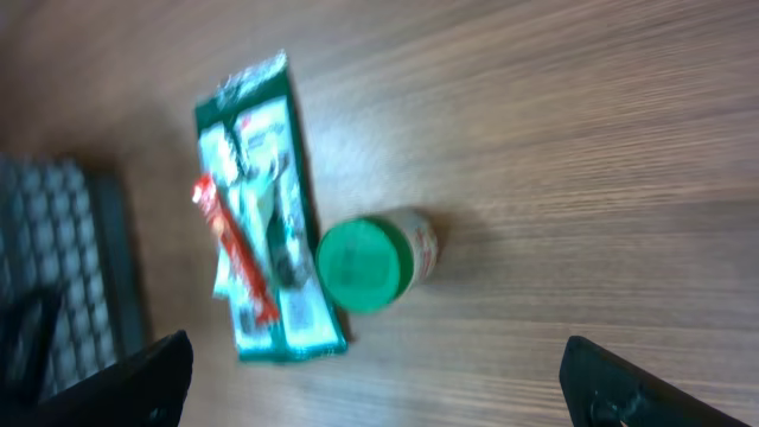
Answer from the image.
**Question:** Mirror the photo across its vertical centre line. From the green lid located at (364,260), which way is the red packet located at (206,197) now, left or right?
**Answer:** right

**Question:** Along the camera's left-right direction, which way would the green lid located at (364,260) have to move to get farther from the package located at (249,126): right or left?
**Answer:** right

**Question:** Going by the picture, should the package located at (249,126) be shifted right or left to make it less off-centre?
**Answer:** right

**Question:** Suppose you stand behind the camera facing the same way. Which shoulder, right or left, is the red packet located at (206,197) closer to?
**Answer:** left

